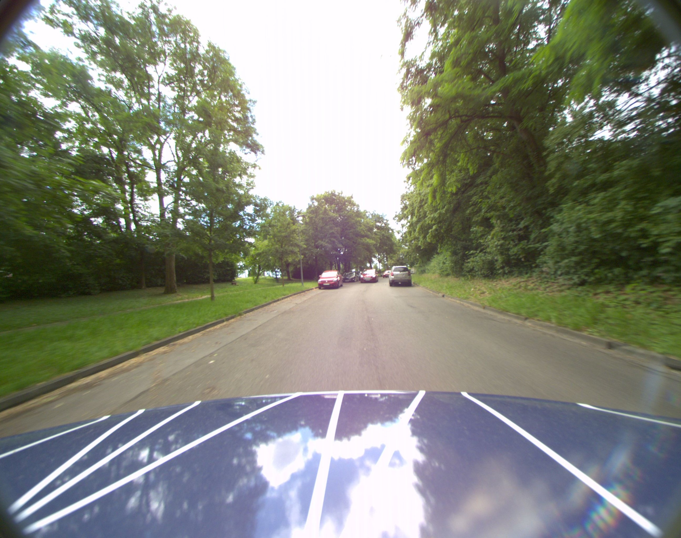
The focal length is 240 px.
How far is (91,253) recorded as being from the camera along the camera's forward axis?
1288 cm

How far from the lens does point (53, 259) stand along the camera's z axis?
1130 centimetres

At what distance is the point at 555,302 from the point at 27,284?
66.6ft

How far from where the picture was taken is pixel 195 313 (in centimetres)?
817

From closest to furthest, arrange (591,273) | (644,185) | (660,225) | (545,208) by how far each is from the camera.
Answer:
(660,225) → (644,185) → (591,273) → (545,208)

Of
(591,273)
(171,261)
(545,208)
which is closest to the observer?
(591,273)

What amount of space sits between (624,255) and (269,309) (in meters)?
11.2

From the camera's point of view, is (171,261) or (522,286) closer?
(522,286)

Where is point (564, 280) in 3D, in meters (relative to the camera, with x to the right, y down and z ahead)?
(6.56, 0.25, 7.04)

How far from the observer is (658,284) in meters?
5.29

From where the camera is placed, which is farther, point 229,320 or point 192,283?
point 192,283

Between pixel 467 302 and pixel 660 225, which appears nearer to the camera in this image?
pixel 660 225

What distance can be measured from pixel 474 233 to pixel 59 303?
21515 mm

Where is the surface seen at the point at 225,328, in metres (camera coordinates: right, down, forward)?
(-3.51, 1.72, 7.25)

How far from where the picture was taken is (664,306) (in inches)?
189

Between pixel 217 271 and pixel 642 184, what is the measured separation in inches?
1083

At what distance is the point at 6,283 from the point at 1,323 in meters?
3.01

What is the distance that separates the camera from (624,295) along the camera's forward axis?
5.66 meters

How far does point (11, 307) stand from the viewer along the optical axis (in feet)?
33.5

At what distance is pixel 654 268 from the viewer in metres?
5.45

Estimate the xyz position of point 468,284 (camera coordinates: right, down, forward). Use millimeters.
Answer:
(6778, 697, 12751)

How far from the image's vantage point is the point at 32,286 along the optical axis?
10885 mm

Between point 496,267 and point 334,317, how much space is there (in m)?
9.04
